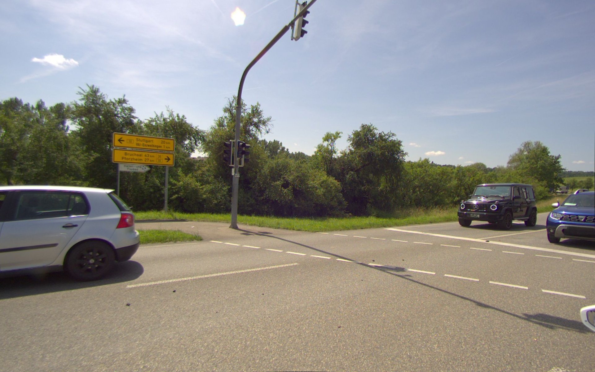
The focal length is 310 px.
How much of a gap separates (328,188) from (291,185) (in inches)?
110

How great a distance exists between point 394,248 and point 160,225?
5.46m

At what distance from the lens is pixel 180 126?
18558 millimetres

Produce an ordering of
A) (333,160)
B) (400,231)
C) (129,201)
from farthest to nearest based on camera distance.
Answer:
(333,160) > (400,231) > (129,201)

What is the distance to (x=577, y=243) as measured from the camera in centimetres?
899

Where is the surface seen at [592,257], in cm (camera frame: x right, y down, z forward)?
(678, 154, 708)

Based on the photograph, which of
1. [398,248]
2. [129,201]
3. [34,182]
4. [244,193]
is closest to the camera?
[129,201]

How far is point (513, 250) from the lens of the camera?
773 cm

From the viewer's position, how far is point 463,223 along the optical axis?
1416cm

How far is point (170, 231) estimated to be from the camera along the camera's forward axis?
221 inches

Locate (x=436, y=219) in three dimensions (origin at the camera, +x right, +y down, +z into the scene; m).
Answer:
(7.18, 1.59, 16.02)

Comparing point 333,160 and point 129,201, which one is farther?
point 333,160

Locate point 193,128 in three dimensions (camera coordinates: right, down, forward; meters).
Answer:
(-6.88, -3.72, 19.79)

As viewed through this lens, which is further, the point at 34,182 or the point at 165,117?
the point at 165,117

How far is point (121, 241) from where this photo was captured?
16.9 ft

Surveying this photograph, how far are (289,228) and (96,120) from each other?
15.2 metres

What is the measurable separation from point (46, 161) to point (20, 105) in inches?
190

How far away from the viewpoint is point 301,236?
381 inches

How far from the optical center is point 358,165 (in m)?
27.0

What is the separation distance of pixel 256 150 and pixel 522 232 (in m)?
16.7

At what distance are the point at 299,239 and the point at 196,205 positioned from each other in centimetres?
1056

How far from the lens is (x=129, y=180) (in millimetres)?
16441

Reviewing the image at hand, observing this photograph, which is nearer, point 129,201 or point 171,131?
point 129,201
